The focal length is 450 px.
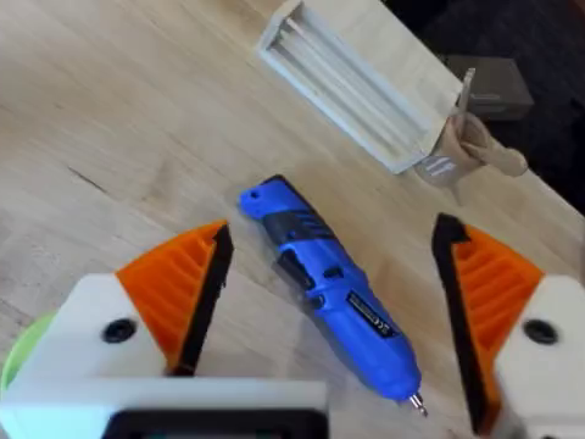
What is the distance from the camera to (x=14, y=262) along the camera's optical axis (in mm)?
295

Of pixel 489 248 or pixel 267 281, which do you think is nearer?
pixel 489 248

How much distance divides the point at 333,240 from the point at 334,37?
0.633 ft

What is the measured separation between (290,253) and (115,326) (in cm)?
22.8

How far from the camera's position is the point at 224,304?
0.342 metres

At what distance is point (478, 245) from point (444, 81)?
353 millimetres

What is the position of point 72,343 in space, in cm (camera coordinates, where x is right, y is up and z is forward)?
(-5.4, -3.1, 11.4)

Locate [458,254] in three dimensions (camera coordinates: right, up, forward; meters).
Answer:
(0.058, -0.012, 0.152)

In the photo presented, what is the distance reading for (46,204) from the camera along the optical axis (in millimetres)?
313

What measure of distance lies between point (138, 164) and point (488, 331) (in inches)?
11.62

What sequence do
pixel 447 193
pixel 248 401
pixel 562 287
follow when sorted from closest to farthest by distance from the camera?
pixel 248 401
pixel 562 287
pixel 447 193

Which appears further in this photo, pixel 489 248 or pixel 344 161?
pixel 344 161

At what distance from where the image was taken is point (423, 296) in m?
0.425

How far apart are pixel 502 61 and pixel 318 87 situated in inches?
83.53

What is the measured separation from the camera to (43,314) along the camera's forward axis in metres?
0.292

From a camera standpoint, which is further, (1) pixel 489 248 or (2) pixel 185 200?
(2) pixel 185 200

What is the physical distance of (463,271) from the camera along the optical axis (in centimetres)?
14.3

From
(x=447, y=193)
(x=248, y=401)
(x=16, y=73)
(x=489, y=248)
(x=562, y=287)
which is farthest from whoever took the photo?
(x=447, y=193)

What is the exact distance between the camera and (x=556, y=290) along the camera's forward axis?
125 mm

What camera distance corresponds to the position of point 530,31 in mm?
2608

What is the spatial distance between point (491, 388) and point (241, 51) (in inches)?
15.27

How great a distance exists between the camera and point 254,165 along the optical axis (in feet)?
1.281

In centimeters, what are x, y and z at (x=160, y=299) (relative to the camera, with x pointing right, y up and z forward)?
(-3.9, -2.3, 13.4)
